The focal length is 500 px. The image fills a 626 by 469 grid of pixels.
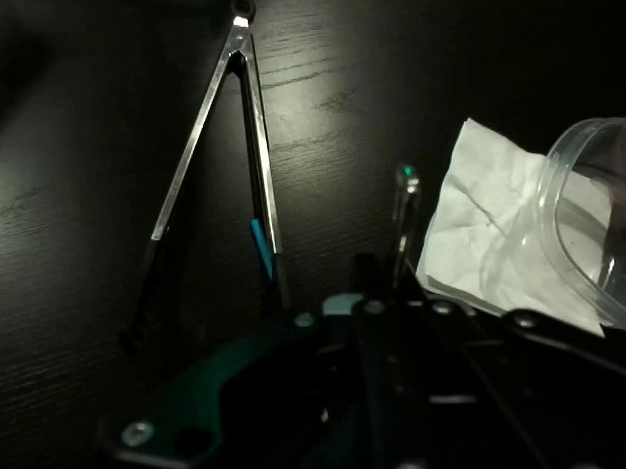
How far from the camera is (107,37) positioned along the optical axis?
422 millimetres

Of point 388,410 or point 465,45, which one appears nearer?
point 388,410

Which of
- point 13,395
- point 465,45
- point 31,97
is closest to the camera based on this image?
point 13,395

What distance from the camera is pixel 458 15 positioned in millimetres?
515

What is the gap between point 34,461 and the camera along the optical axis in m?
0.328

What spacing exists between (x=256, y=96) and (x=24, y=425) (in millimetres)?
309

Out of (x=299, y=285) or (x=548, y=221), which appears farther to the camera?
(x=548, y=221)

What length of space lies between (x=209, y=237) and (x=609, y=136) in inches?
13.78

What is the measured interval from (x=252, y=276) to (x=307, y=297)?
0.157 ft

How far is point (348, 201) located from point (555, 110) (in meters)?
0.242

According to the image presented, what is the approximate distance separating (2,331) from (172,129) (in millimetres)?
201

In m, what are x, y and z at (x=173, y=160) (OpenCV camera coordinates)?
(-0.115, -0.061, 0.407)

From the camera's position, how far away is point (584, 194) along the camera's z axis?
1.590ft

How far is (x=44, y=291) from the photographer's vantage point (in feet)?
1.172

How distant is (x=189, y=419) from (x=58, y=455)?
31.2cm

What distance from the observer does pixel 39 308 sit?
1.160ft

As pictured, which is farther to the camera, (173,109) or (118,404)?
(173,109)

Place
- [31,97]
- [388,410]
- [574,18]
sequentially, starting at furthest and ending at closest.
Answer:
1. [574,18]
2. [31,97]
3. [388,410]

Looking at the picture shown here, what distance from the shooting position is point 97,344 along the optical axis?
0.357 metres

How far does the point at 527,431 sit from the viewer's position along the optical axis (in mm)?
79

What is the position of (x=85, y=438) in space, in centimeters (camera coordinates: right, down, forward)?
(-15.9, 14.2, 33.9)

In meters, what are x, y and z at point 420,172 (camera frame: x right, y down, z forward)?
(0.096, -0.056, 0.458)

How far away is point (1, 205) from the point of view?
36.6cm
